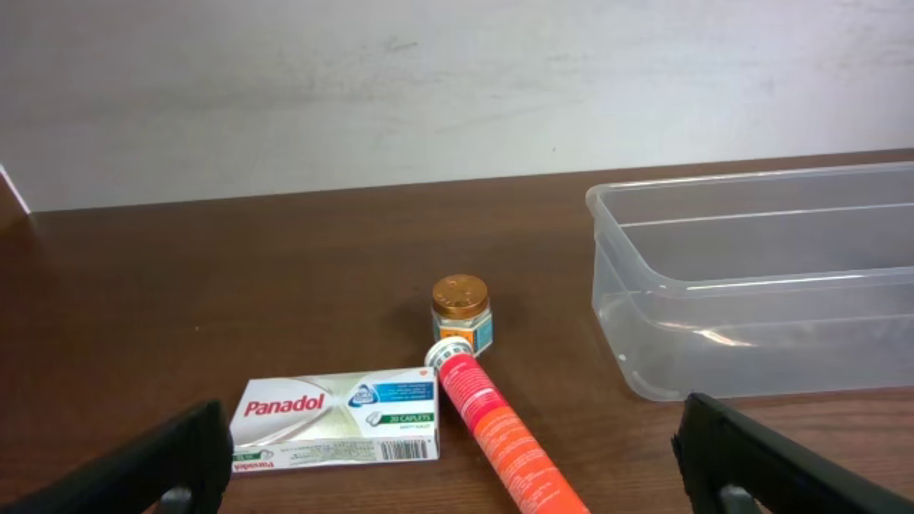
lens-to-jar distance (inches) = 12
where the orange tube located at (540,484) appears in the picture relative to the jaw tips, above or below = below
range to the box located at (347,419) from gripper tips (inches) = 8
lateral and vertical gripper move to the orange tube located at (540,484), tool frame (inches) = 2 to the right, then 5 down
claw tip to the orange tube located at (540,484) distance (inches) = 6
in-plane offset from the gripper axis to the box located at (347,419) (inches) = 2 to the left, then 5 down
